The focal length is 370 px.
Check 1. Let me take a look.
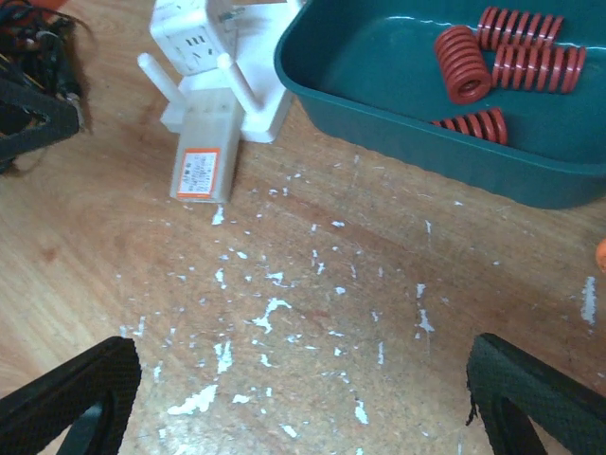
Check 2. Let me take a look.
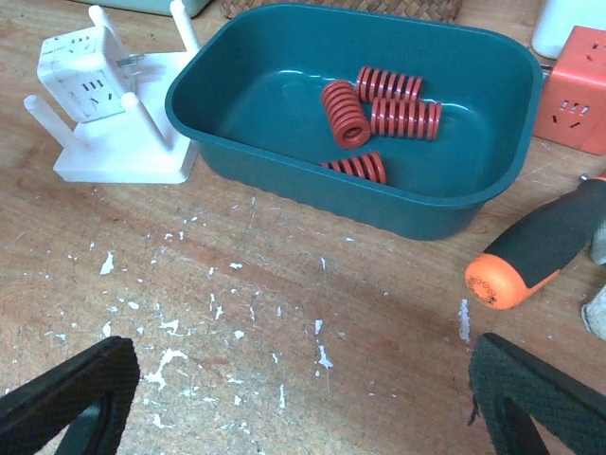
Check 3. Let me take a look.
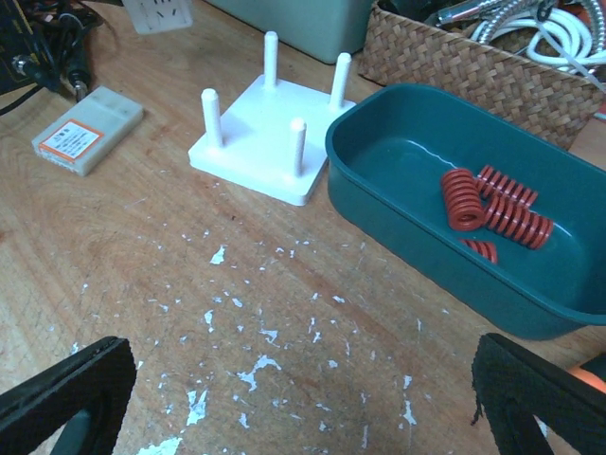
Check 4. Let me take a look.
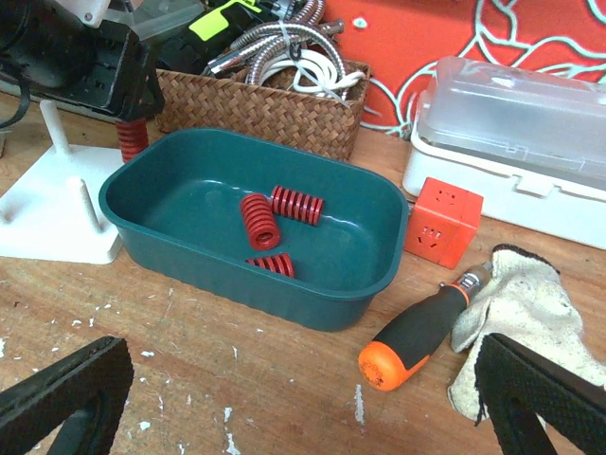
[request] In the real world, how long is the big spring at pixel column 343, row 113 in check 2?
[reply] Approximately 2.3 inches
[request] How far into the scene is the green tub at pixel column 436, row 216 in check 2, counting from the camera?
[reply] Approximately 8.4 inches
